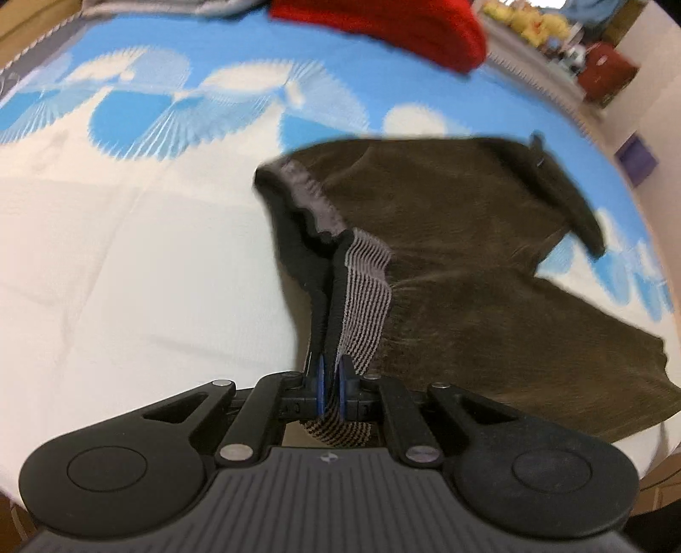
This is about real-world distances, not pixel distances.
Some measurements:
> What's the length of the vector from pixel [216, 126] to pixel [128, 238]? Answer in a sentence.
The Euclidean distance from pixel [216, 126] to pixel [128, 238] measures 190 mm.
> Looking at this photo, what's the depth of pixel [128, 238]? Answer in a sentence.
The camera depth at pixel [128, 238] is 260 mm.
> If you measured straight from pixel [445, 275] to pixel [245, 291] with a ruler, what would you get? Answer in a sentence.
The vector from pixel [445, 275] to pixel [245, 291] has a length of 192 mm.
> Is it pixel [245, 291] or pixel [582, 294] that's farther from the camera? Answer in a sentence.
When pixel [245, 291] and pixel [582, 294] are compared by camera distance, the farther is pixel [582, 294].
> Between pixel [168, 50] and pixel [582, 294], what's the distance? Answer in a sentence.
The segment joining pixel [168, 50] and pixel [582, 294] has a length of 893 mm.
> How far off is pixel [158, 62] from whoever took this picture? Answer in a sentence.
The distance from the camera to pixel [158, 62] is 399 mm.
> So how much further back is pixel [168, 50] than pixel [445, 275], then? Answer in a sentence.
The distance from the camera to pixel [168, 50] minus the distance to pixel [445, 275] comes out to 124 mm.
